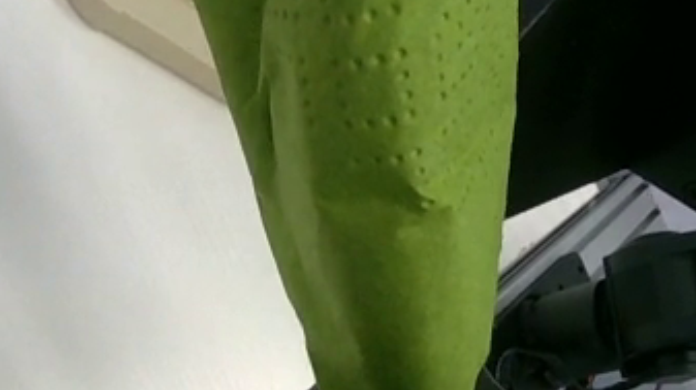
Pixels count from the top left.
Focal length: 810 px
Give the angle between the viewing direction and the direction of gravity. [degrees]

Around 50 degrees

